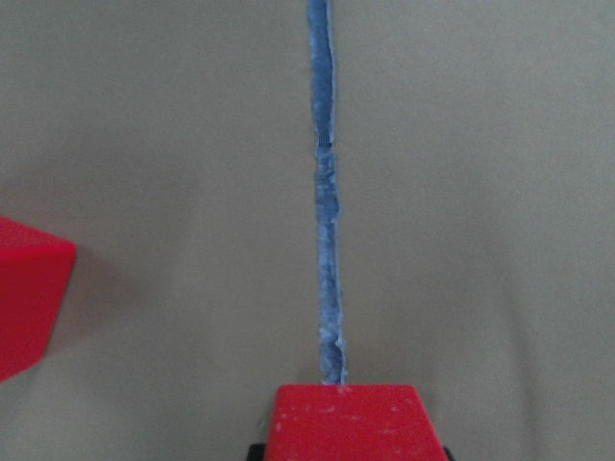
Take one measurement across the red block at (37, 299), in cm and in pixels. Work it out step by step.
Actual span ≈ 4.8 cm
Opposite edges: (37, 230), (37, 360)
Apparent span = 360 − 230 = 130 px
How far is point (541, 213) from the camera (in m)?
0.163
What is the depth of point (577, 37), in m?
0.161
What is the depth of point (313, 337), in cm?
16.7
